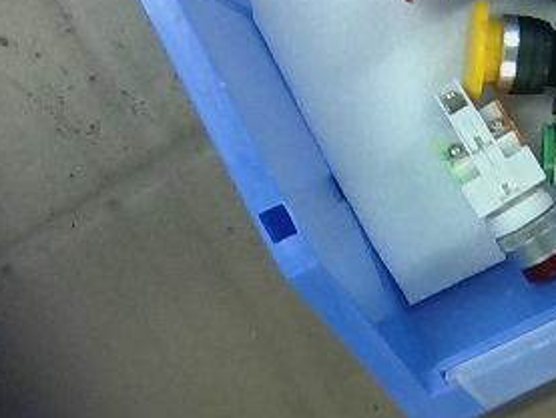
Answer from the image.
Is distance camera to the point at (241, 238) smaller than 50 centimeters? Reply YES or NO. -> YES
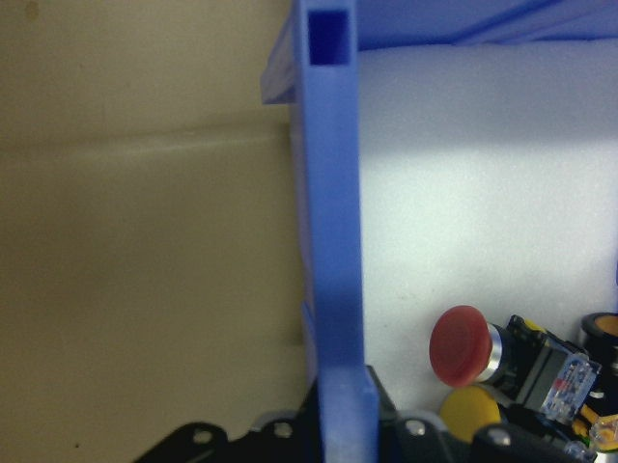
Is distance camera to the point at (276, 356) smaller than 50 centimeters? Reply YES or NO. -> YES
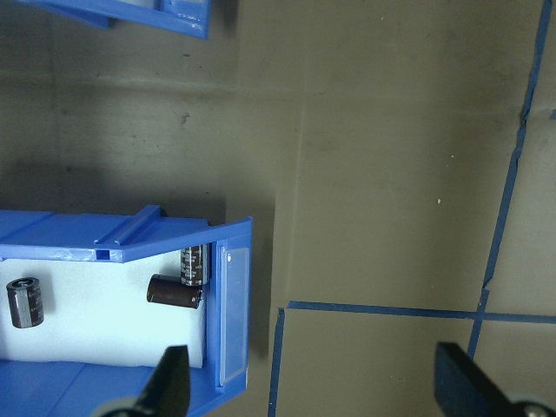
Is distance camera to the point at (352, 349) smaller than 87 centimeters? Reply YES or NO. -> YES
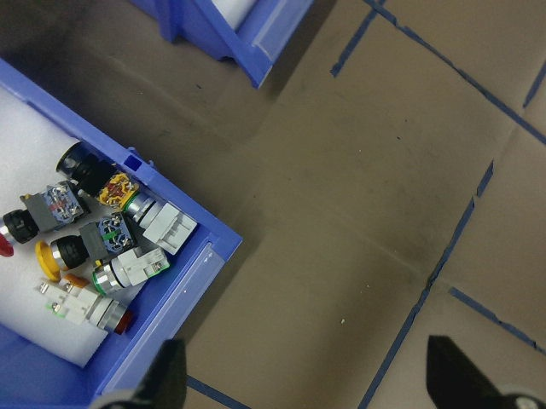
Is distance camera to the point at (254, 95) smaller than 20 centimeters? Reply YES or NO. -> NO
